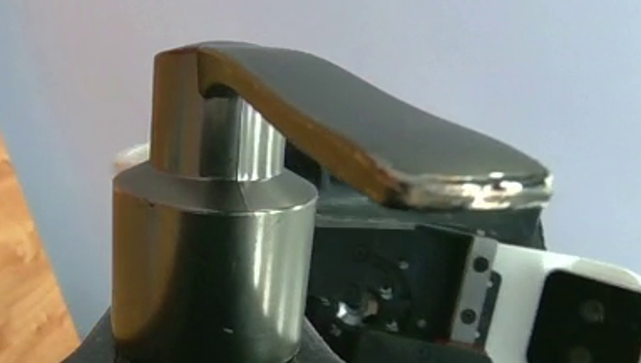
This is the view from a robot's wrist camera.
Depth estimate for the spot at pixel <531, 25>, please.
31 inches
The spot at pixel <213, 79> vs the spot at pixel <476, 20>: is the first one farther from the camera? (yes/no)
no
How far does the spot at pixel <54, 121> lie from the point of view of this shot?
32 inches
